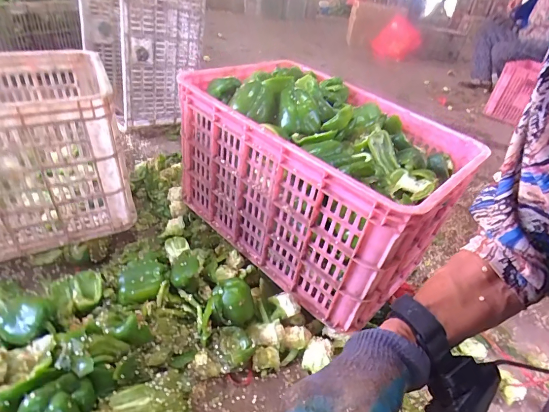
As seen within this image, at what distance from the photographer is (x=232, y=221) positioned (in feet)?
2.32

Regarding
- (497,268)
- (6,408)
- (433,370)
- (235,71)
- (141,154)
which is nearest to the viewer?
(433,370)

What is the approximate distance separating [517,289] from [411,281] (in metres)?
0.48

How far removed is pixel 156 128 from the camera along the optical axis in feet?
4.01

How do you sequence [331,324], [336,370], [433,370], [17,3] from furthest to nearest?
[17,3] → [331,324] → [433,370] → [336,370]

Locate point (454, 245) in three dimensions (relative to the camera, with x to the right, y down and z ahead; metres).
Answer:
(0.489, 0.106, 0.928)

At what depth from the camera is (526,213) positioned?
0.30m

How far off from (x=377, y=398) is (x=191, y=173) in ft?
1.98

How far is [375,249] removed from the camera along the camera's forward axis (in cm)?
48.6

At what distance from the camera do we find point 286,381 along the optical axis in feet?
1.82

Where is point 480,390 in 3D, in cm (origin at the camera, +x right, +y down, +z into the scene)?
(16.4, 14.7, 27.2)

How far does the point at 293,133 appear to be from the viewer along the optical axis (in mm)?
569

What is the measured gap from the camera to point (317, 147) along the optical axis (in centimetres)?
54.8

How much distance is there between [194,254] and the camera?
662mm

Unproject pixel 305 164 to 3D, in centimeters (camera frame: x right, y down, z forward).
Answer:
(4.6, -6.1, 50.6)

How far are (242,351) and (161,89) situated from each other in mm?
897

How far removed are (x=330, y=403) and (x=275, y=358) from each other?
352 mm

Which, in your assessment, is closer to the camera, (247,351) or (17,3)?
(247,351)

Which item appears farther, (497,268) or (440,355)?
(497,268)

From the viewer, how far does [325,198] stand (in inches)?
20.10

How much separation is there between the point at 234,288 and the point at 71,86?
0.64 metres

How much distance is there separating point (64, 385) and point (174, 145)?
0.89 meters

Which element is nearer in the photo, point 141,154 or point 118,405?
point 118,405
